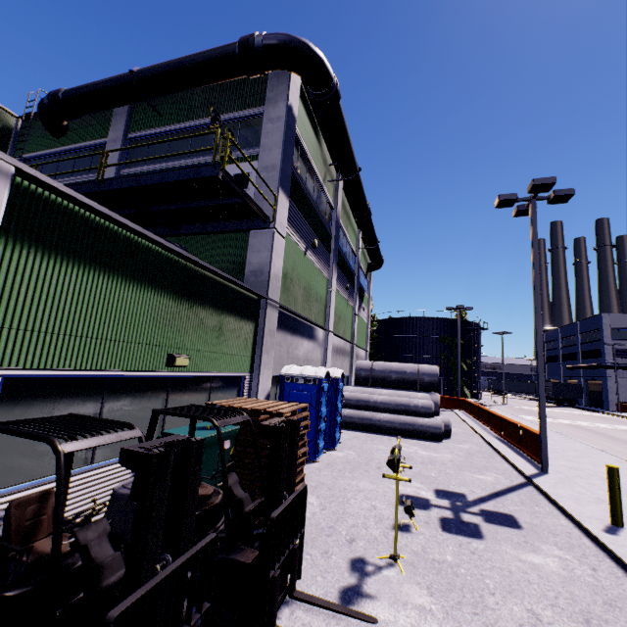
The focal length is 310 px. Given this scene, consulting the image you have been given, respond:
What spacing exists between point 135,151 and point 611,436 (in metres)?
33.5

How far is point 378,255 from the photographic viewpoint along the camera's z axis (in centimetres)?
2872

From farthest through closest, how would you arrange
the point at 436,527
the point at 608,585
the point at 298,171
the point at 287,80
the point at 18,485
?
the point at 298,171, the point at 287,80, the point at 436,527, the point at 608,585, the point at 18,485

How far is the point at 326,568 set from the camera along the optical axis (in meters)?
4.69

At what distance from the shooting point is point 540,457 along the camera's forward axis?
10484 mm

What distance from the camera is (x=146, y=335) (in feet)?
19.8

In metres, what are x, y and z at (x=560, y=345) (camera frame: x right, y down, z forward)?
(50.94, 6.56, 64.56)

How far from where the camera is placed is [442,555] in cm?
527

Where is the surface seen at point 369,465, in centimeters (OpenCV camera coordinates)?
(180, 487, 1002)

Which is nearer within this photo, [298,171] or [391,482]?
[391,482]

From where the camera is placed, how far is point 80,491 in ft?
16.0

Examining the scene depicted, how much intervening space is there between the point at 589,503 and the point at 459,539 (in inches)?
183

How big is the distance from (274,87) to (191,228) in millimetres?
6279

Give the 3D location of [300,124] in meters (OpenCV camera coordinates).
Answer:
(-0.57, -8.14, 13.53)

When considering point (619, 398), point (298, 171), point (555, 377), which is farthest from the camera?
point (555, 377)

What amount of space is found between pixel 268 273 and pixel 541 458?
10946mm

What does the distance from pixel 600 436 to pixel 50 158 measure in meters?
37.0

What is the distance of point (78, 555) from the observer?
2971mm

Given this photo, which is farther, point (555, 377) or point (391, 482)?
point (555, 377)

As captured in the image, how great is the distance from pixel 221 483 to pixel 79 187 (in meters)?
10.1

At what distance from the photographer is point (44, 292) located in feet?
14.3

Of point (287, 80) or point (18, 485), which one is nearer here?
point (18, 485)

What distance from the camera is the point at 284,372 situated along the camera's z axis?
10656 millimetres
